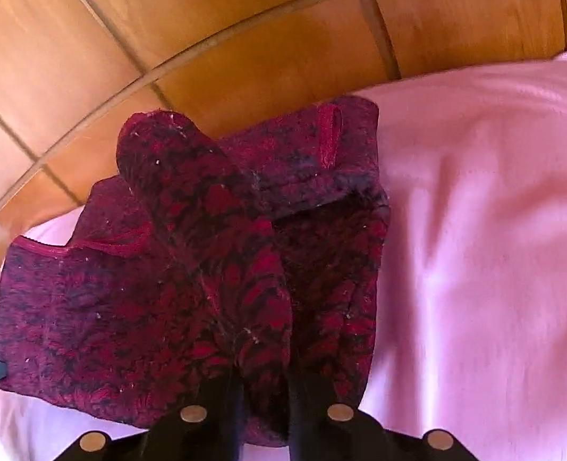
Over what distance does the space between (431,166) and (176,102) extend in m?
0.474

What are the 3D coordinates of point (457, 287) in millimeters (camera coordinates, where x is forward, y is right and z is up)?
(176, 105, -31)

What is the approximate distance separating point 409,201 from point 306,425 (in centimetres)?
21.0

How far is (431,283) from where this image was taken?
18.7 cm

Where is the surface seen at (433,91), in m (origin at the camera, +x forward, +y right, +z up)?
(0.375, 0.197, 0.186)

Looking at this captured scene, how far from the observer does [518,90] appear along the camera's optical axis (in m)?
0.304

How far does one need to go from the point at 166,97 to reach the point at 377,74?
375 millimetres

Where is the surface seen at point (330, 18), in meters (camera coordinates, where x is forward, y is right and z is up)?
(0.444, 0.079, 0.338)

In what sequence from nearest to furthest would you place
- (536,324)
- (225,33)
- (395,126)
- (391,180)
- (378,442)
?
(378,442), (536,324), (391,180), (395,126), (225,33)

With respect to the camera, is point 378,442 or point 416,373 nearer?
point 378,442

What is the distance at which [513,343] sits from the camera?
0.131 meters

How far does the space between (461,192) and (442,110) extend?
0.155 metres

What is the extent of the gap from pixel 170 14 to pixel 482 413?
0.608m

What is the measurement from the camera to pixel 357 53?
0.482 m

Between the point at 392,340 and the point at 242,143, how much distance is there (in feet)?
0.682

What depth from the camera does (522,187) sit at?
0.671 feet

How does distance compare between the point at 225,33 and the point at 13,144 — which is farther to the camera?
the point at 13,144

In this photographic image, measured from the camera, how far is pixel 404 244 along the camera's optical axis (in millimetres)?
217

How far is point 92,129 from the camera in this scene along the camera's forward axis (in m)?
0.590

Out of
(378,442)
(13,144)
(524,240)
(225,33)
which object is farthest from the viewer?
(13,144)

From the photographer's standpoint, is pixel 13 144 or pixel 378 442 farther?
pixel 13 144

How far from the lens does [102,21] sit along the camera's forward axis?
423 millimetres

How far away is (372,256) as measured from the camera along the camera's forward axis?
191 millimetres
